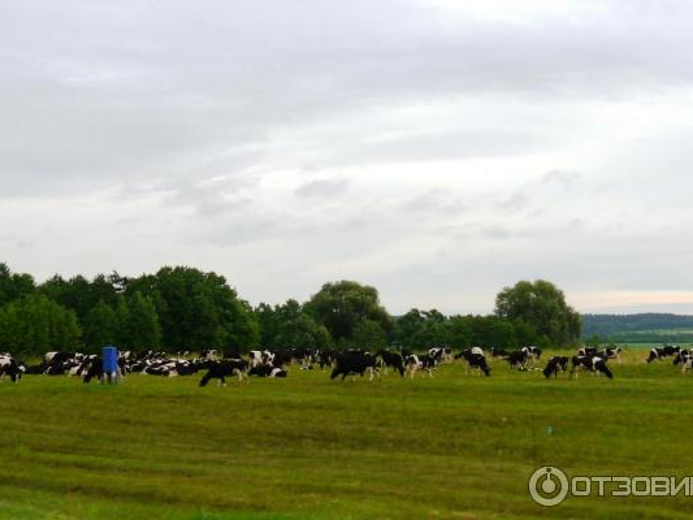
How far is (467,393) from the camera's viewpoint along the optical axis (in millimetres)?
43701

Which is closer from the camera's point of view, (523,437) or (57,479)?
(57,479)

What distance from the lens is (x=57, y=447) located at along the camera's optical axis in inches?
1188

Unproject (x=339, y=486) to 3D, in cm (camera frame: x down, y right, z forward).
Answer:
(527, -15, 2322)

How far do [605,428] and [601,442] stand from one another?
243cm

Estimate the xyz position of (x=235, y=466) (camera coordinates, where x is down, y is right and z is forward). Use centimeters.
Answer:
(552, -296, 2671)

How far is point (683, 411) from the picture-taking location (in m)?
34.9

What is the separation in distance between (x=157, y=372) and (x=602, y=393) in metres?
32.2

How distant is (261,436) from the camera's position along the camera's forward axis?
106 feet

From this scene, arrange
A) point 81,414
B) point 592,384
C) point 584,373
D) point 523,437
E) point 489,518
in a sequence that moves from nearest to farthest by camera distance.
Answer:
1. point 489,518
2. point 523,437
3. point 81,414
4. point 592,384
5. point 584,373

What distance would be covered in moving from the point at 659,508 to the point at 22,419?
24.7 meters

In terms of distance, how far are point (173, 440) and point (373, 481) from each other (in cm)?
986

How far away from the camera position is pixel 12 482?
81.6ft

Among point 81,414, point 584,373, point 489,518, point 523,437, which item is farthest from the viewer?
point 584,373

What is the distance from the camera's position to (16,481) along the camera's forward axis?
982 inches

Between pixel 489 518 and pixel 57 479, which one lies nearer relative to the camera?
pixel 489 518

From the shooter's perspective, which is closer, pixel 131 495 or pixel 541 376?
pixel 131 495

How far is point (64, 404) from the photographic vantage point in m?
41.0

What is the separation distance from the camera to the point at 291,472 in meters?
25.6

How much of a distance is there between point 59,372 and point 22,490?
43986 mm

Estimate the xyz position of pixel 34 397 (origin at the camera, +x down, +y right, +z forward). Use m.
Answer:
(6.14, -13.97, 44.53)

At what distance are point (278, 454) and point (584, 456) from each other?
8700 mm

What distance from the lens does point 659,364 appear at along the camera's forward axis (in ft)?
212
